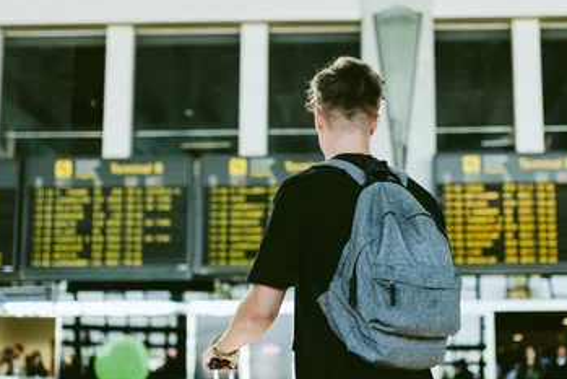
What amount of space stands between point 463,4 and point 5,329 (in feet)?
25.8

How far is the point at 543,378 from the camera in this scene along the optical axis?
10.8 m

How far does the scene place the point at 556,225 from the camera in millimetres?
9185

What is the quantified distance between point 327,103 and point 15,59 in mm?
10530

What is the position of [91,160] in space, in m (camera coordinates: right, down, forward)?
(-2.14, -0.32, 9.97)

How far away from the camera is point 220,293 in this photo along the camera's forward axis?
11.4 m

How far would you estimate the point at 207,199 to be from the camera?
9.65m

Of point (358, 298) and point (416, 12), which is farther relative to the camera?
point (416, 12)

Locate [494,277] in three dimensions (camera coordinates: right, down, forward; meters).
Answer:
(2.73, 1.13, 11.03)

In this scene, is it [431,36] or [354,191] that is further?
[431,36]

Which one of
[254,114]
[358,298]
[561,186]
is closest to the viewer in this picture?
[358,298]

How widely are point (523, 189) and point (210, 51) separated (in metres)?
4.58

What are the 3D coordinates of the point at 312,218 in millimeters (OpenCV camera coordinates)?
(62, 62, 1838)

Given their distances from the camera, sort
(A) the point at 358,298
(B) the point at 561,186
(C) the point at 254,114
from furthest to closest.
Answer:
1. (C) the point at 254,114
2. (B) the point at 561,186
3. (A) the point at 358,298

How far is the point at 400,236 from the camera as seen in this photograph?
1.79m

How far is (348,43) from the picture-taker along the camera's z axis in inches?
449

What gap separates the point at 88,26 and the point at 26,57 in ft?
3.10

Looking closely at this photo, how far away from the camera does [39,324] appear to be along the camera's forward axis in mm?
12171

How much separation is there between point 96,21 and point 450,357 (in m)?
6.27

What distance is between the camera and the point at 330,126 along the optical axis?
6.60 feet

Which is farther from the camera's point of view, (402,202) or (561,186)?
(561,186)

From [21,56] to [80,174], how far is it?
271 centimetres

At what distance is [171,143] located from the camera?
37.0ft
